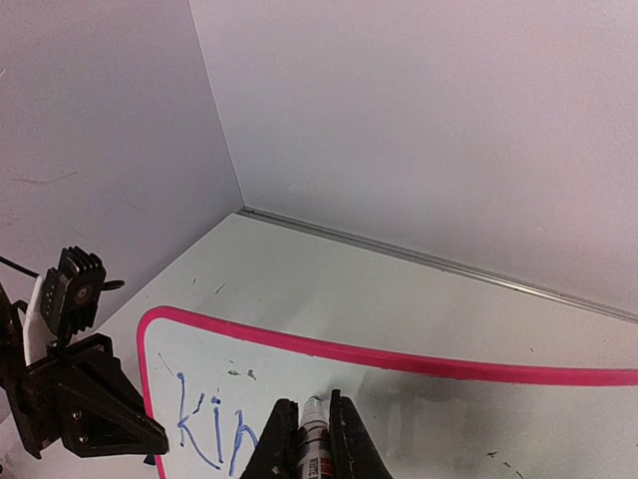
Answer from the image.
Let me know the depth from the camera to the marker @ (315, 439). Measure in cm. approx. 7.0 centimetres
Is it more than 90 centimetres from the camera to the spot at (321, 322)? nope
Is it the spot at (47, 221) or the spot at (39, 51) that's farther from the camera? the spot at (47, 221)
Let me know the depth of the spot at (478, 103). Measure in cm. approx. 38.0 centimetres
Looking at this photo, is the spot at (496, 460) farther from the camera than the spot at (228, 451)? nope
